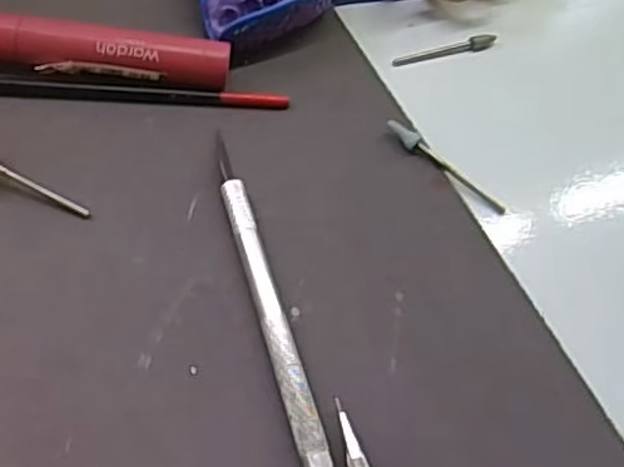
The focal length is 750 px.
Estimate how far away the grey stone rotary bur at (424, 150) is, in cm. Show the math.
Endpoints: (387, 123), (506, 211)
Real size ≈ 5.2 cm
Apparent size = √((506 − 387)² + (211 − 123)²) = 148 px
Depth = focal length × real size / apparent size = 750 × 5.2 / 148 = 26.4 cm
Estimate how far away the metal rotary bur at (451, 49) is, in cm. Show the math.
Endpoints: (393, 60), (496, 39)
Real size ≈ 4.2 cm
Apparent size = √((496 − 393)² + (60 − 39)²) = 105 px
Depth = focal length × real size / apparent size = 750 × 4.2 / 105 = 30.0 cm
